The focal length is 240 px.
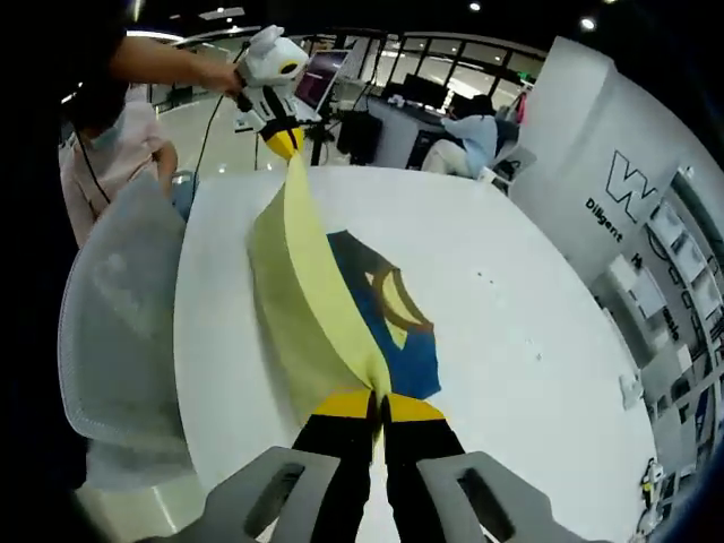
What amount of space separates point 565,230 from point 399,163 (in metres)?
1.86

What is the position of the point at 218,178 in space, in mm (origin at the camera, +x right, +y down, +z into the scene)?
(-419, -280, 496)

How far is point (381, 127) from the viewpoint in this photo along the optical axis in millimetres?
2188

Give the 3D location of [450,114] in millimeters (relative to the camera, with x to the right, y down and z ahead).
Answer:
(768, -1716, 1919)

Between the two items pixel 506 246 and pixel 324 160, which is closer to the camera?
pixel 506 246

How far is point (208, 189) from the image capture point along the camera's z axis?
0.46m

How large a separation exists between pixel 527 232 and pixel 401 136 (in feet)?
5.87

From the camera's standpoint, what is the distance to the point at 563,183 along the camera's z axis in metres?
1.74

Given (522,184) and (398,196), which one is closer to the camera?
(398,196)

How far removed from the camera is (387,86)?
2074mm

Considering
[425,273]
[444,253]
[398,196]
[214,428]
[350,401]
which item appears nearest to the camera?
[350,401]

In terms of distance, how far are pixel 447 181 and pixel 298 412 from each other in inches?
33.73

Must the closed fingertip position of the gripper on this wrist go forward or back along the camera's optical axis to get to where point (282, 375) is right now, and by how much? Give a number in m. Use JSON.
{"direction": "forward", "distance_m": 0.143}

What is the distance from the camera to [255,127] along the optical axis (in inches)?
9.09

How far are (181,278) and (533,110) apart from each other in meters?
2.89

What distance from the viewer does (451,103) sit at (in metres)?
2.94

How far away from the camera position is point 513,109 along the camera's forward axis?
1654 millimetres

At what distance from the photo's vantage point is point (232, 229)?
399 mm

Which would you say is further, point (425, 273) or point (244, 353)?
point (425, 273)

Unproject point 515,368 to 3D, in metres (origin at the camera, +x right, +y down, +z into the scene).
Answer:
(0.256, 0.157, 0.366)

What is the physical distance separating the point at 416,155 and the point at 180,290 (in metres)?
2.24

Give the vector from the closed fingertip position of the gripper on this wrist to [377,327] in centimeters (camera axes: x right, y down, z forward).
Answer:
(-0.9, 1.0, 21.9)

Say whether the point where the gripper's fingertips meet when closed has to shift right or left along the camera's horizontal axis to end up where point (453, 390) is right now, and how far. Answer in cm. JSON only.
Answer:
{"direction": "right", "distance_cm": 10.3}

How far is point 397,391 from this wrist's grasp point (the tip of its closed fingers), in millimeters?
186

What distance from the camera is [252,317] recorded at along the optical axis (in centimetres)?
30.7

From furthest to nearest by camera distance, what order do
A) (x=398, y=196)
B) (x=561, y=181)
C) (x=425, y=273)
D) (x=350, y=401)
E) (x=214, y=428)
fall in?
(x=561, y=181), (x=398, y=196), (x=425, y=273), (x=214, y=428), (x=350, y=401)

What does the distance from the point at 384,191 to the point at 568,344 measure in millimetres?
638
